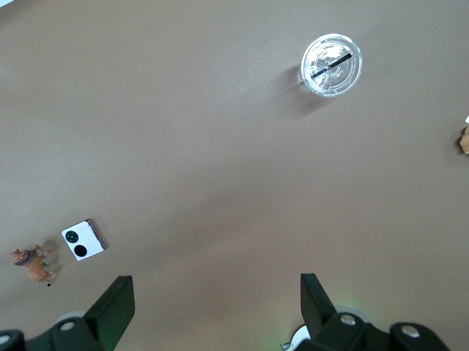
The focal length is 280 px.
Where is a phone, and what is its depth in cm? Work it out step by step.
Pixel: (83, 240)
Endpoints: (75, 224), (92, 255)
Span in pixels = sqrt((92 - 75)**2 + (255 - 224)**2) = 35 px
Actual span ~ 8.6 cm
Depth = focal length * actual span / span in pixels = 280 * 8.6 / 35 = 68.8 cm
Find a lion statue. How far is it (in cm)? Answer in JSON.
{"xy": [31, 264], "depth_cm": 68.0}
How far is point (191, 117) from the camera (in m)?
0.62
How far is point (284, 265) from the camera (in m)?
0.69
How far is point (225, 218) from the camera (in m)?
0.67
